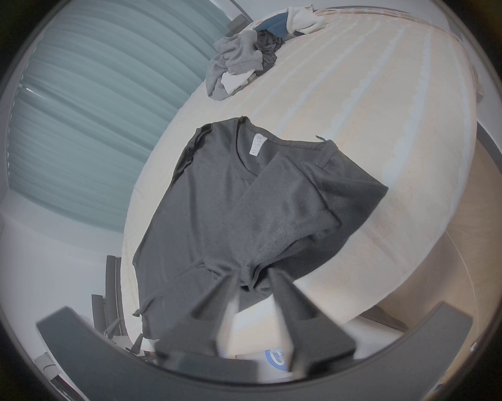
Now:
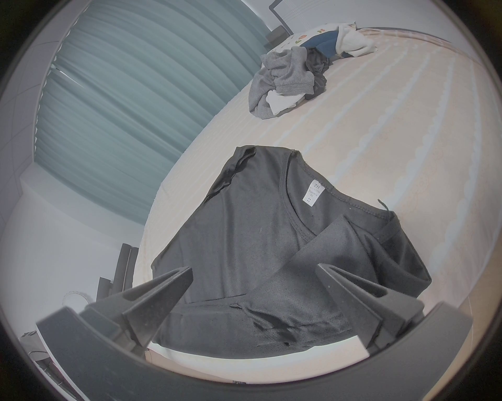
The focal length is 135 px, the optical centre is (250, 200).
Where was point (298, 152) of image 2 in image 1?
[246, 117]
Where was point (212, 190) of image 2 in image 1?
[177, 170]
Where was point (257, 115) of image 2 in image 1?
[214, 98]
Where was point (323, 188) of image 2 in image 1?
[265, 138]
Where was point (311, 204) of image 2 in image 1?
[256, 154]
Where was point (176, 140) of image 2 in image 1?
[146, 140]
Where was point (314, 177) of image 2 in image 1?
[257, 132]
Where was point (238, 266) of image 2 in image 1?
[201, 229]
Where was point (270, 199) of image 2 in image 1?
[224, 162]
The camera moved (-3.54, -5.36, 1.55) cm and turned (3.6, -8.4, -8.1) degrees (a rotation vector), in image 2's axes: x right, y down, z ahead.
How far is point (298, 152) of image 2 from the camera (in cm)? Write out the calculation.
Match in image 1: (246, 117)
Lens distortion: too large to triangulate
Estimated depth ≈ 22.2 cm
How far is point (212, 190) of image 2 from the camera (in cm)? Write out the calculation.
Match in image 1: (177, 170)
Lens distortion: too large to triangulate
Estimated depth ≈ 34.7 cm
